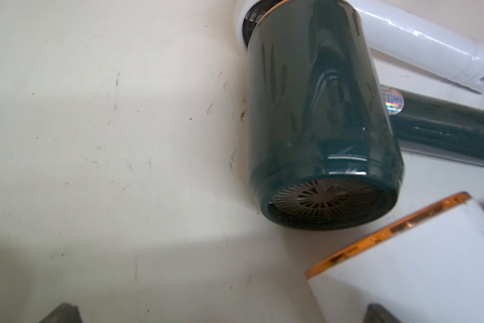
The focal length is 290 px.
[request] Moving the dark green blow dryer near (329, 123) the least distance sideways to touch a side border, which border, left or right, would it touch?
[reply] right
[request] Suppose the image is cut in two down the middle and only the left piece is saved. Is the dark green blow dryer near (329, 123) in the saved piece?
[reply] no
